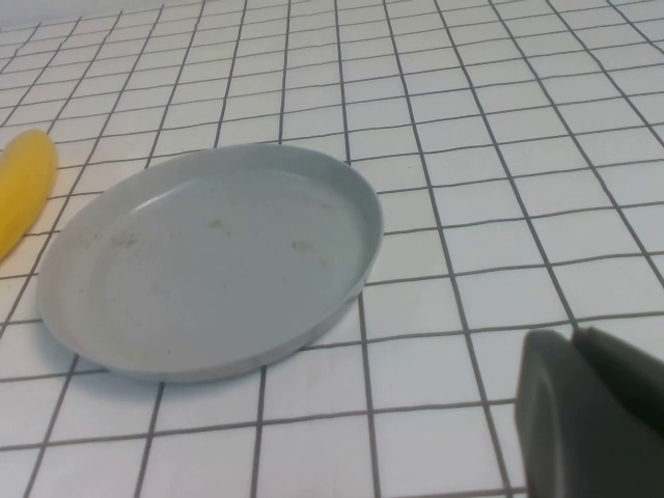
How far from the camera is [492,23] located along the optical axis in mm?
546

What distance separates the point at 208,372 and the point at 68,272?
12.9cm

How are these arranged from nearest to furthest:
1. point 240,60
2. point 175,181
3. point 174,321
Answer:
point 174,321
point 175,181
point 240,60

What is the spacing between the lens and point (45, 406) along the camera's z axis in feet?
0.990

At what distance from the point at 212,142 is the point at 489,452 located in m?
0.308

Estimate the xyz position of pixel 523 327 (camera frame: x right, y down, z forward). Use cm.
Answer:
(9.1, 3.0, 29.6)

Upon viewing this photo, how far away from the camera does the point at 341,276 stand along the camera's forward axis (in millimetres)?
335

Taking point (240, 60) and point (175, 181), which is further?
point (240, 60)

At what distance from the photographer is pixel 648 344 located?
27.9 cm

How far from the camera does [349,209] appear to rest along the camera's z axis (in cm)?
37.3

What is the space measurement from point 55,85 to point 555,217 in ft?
1.519

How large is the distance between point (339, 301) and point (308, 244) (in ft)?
0.210

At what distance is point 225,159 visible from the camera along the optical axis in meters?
0.422

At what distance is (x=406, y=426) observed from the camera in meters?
0.264

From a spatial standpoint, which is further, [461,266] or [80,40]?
[80,40]

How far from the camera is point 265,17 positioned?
24.89 inches

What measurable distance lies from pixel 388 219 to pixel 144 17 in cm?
46.1

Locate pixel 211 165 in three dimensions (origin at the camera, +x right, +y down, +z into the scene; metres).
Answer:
(-0.079, -0.065, 0.422)

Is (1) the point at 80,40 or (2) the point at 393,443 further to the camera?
(1) the point at 80,40

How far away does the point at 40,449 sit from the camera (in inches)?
11.13

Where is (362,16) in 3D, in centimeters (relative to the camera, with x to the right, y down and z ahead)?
(3.1, -23.3, 59.7)

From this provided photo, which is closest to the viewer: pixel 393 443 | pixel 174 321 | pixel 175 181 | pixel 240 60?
pixel 393 443

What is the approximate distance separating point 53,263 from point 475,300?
0.234 metres
